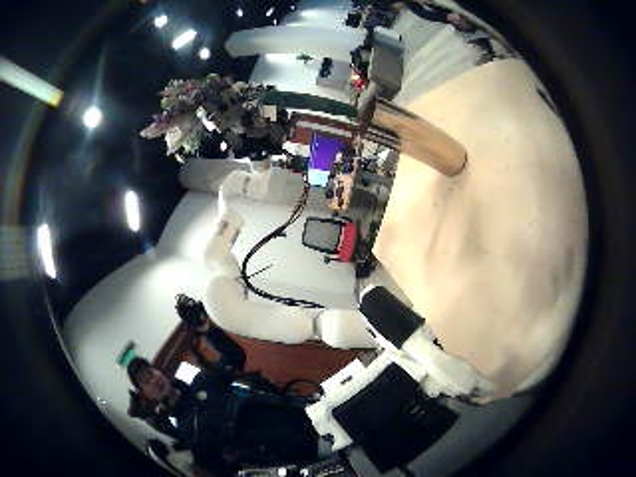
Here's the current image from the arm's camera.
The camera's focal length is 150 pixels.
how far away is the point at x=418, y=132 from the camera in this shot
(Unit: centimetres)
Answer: 23.3 cm
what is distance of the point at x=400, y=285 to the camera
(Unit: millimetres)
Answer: 460 mm
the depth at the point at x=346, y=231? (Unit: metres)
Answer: 1.866 m
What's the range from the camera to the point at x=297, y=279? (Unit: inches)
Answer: 82.5 in
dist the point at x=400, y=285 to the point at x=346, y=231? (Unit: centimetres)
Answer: 142.7 cm
